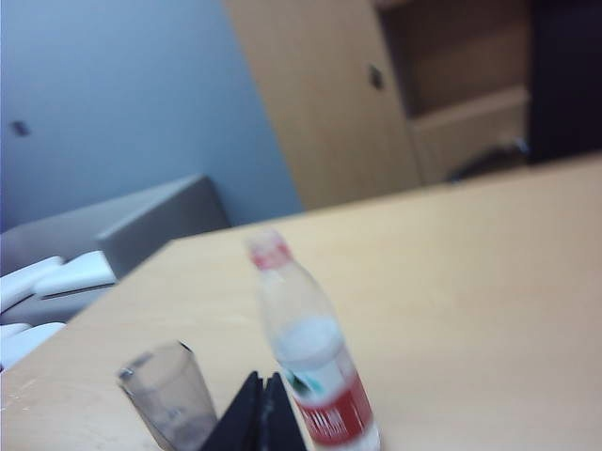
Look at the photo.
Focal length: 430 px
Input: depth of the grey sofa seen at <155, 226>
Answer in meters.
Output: Approximately 2.13 metres
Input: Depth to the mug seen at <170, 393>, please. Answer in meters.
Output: Approximately 0.45 metres
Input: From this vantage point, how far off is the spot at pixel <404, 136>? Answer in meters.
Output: Approximately 1.56 metres
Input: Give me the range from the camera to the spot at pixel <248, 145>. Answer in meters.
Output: Approximately 2.36 metres
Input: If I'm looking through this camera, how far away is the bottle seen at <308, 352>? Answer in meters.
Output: Approximately 0.35 metres
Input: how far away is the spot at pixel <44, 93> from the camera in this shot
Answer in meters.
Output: Approximately 2.65 metres
